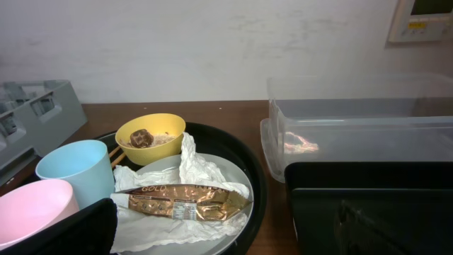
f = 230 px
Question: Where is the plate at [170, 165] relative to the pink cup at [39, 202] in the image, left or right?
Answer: Right

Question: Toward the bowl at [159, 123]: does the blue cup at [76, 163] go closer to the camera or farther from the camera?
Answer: Farther

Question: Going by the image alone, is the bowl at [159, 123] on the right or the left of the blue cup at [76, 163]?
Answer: Right

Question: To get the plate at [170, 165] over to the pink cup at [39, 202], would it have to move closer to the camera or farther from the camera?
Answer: Closer

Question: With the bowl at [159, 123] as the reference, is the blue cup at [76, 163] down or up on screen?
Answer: Down

